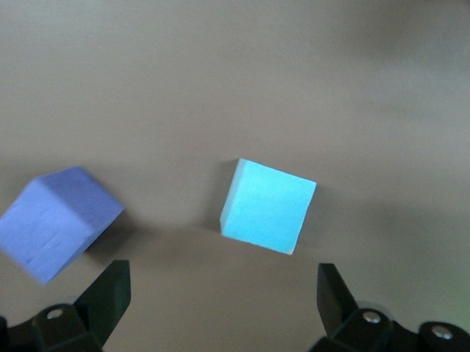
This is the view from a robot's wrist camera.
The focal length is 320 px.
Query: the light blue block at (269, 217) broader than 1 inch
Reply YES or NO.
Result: YES
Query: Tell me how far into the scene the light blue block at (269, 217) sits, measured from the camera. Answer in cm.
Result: 24 centimeters
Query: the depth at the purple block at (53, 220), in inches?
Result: 9 inches
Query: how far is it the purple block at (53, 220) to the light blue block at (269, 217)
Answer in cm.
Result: 16 centimeters
